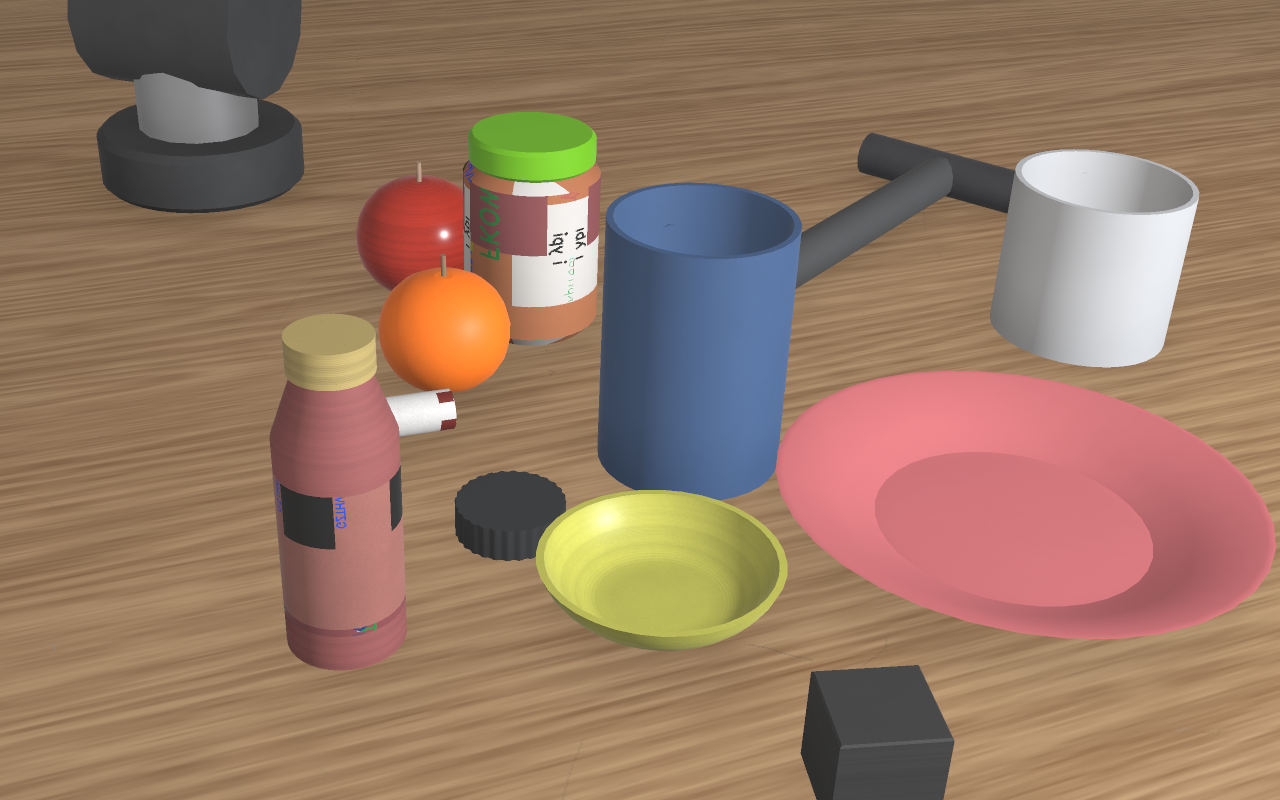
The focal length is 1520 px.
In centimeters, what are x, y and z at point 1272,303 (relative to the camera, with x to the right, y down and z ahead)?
(35.2, -5.4, 84.5)

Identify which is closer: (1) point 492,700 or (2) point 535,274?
(1) point 492,700

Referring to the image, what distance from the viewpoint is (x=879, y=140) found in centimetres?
97.5

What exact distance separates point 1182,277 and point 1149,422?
0.737ft

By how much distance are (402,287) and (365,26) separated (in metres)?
0.610

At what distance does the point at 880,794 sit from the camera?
474 mm

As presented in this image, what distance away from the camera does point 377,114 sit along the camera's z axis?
1.052 meters

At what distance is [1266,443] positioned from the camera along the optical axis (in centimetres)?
70.8

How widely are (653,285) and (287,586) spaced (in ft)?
0.599

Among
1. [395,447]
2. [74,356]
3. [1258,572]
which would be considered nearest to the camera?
[395,447]

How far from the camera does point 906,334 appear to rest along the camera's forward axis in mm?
790

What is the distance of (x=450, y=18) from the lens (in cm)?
126.9

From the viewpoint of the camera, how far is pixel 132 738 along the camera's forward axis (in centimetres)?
50.3

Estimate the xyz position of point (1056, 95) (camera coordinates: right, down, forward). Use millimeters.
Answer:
(318, -232, 1159)

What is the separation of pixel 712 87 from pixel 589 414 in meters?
0.503

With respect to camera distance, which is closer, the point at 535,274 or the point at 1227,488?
the point at 1227,488

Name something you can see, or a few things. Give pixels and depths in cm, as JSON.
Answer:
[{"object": "plate", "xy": [1025, 504], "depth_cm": 64.5}, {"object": "mug", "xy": [695, 337], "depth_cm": 60.4}]

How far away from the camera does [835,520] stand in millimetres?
611
